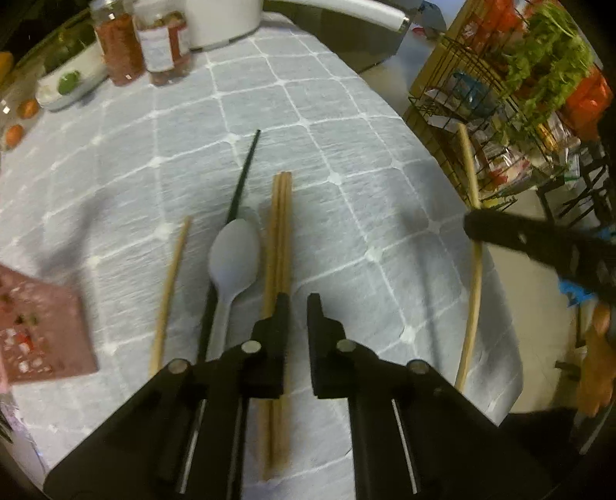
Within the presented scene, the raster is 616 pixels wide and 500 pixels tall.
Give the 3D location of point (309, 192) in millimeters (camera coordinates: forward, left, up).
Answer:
(185, -9, 39)

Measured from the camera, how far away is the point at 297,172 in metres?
0.189

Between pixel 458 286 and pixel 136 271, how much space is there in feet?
0.870

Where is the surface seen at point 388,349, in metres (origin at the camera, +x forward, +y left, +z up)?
(0.152, -0.067, -0.079)

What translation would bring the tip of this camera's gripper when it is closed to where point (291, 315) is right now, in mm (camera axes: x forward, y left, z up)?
(23, 4, -14)

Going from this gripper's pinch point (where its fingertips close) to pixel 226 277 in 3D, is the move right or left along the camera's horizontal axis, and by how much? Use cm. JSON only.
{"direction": "left", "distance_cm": 4.5}

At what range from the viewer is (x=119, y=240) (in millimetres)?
148

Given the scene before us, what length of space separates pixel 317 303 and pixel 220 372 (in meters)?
0.057

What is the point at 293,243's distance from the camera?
17.0 cm

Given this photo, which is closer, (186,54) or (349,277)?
(349,277)

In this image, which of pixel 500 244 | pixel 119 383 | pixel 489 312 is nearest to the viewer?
pixel 500 244

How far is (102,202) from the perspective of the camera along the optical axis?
0.154 metres

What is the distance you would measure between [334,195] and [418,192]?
0.287 feet

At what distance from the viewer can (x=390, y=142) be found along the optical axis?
0.218 metres

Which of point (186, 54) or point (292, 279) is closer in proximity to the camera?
point (292, 279)

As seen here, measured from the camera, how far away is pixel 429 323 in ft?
0.527

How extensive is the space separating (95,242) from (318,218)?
0.187m

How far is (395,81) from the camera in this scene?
2.644 ft

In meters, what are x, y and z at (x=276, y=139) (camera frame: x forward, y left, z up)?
(0.198, 0.019, 0.093)

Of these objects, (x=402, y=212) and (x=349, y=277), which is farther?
(x=402, y=212)

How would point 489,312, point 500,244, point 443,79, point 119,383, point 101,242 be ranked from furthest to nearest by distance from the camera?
point 443,79
point 489,312
point 101,242
point 119,383
point 500,244

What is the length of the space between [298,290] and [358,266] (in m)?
0.048

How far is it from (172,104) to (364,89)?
0.738 feet

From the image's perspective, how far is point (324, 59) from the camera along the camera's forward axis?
25.3 centimetres

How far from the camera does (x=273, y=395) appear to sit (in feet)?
0.212

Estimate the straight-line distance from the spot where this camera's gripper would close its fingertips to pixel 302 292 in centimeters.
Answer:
2.9

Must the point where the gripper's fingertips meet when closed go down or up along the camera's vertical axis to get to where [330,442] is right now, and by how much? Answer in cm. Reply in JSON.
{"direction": "down", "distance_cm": 10.9}
